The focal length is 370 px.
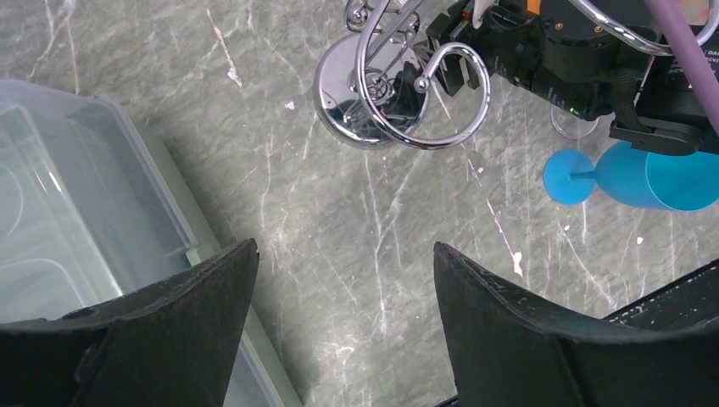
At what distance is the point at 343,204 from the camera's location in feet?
1.537

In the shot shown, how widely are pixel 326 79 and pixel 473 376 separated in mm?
407

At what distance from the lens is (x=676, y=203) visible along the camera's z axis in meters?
0.338

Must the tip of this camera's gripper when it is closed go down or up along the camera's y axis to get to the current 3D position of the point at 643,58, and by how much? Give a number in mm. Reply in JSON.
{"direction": "up", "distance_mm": 111}

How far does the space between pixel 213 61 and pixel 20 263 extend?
1.016 feet

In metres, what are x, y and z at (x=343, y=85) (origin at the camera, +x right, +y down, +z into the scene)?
(-0.018, -0.147, 0.447)

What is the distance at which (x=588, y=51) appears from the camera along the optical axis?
22.8 centimetres

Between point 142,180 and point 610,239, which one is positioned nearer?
point 142,180

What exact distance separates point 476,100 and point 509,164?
0.096 metres

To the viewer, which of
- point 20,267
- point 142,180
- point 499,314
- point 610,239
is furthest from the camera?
point 610,239

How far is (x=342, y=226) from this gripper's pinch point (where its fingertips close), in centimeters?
32.0

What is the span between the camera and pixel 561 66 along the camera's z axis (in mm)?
253

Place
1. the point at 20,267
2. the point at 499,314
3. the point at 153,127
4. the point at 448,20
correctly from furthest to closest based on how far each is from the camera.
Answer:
the point at 153,127 → the point at 448,20 → the point at 20,267 → the point at 499,314

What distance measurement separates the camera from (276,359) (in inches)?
17.22

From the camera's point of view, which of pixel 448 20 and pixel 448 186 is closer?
pixel 448 20

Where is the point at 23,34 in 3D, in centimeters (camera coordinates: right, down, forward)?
(-40.7, -20.8, 44.0)

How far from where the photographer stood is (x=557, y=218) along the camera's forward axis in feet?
1.604

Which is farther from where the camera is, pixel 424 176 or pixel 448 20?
pixel 424 176

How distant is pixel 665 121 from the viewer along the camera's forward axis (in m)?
0.252

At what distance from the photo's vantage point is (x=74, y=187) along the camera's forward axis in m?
0.265

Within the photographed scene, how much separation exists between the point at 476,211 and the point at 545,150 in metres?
0.126

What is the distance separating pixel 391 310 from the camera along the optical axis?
1.554ft

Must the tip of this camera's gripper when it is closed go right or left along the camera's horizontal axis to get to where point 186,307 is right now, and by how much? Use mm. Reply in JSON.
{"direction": "left", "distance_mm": 36}

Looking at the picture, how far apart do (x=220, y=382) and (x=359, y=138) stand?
1.218ft

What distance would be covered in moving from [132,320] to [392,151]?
0.423 m

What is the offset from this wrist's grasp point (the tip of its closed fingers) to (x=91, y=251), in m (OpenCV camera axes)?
(-0.182, 0.015, 0.106)

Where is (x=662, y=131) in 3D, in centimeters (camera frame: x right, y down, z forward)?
(21.3, -5.3, 25.4)
